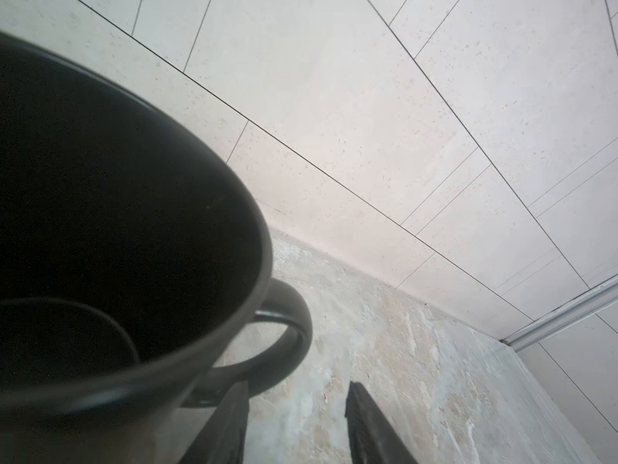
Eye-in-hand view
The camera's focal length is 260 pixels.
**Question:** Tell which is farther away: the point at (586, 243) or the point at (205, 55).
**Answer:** point at (586, 243)

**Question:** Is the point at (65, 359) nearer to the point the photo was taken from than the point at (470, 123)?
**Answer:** Yes.

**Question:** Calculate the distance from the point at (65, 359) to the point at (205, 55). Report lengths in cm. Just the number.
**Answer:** 20.7

